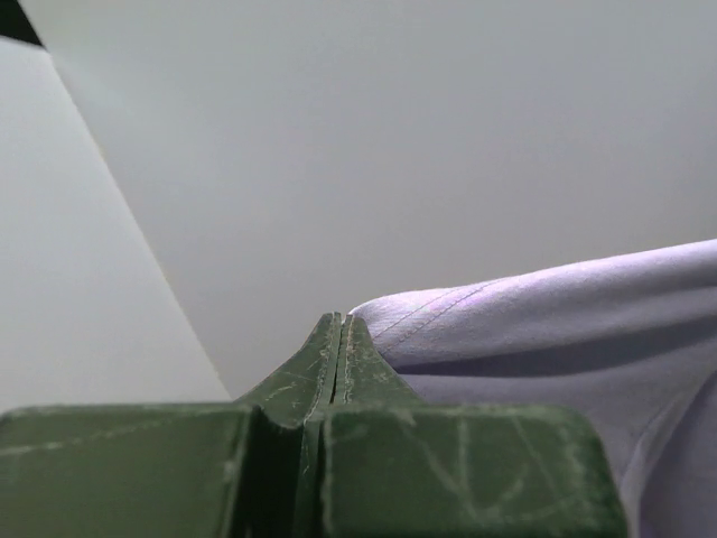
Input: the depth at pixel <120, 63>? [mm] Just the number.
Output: 612
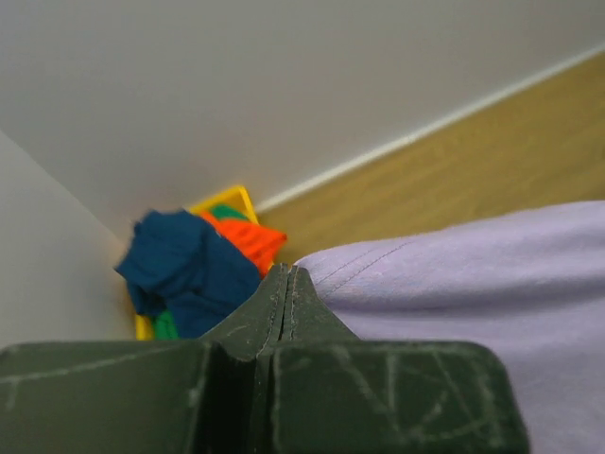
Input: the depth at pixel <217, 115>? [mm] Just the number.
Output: 642
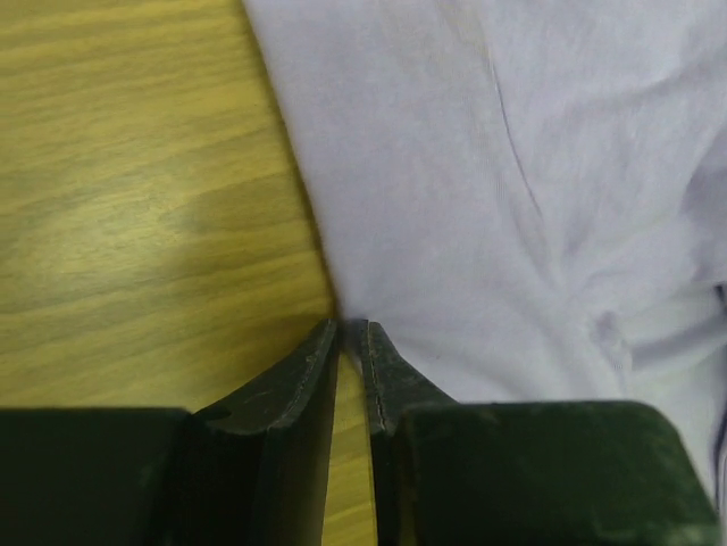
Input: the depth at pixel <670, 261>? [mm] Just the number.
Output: 179
